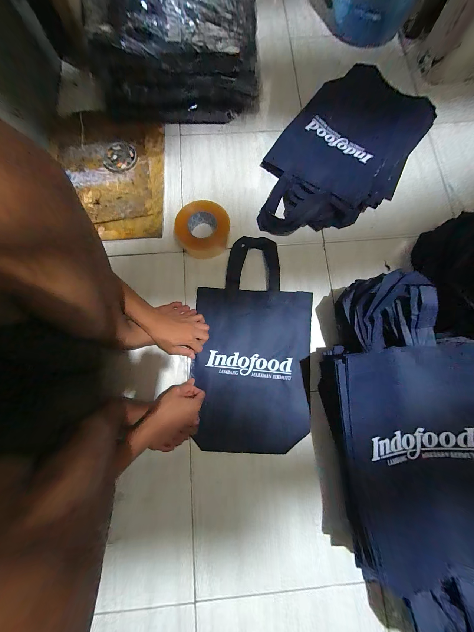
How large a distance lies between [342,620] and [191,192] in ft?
3.633

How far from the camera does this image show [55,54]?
68.9 centimetres

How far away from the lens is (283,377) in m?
0.524

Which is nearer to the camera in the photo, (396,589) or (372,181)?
(396,589)

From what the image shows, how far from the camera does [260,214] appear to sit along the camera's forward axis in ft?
1.936

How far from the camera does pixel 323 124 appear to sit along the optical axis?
63.7 cm

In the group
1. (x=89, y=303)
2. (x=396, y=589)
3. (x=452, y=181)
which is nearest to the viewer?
(x=89, y=303)

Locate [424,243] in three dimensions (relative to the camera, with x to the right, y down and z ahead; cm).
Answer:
(53.5, -20.7, 59.3)

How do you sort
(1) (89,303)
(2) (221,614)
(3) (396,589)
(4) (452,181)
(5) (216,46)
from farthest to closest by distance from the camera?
1. (4) (452,181)
2. (5) (216,46)
3. (2) (221,614)
4. (3) (396,589)
5. (1) (89,303)

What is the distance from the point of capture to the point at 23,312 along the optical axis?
0.557ft

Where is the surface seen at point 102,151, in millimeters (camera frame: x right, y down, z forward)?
(-409, -499, 632)

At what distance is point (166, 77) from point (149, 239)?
0.430 m

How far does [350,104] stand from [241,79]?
37.8 centimetres

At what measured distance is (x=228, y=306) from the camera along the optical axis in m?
0.555

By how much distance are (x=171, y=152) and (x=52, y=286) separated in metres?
0.699

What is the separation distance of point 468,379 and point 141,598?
81.8 centimetres

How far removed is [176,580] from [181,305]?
616 mm

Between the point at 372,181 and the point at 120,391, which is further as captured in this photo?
the point at 372,181

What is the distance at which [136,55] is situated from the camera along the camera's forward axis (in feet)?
1.714

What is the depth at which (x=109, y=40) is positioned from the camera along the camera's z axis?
0.502 meters

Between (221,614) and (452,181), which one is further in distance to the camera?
(452,181)

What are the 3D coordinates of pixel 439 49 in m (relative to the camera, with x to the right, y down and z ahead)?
(0.701, -0.923, 0.720)

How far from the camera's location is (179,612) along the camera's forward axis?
433 mm
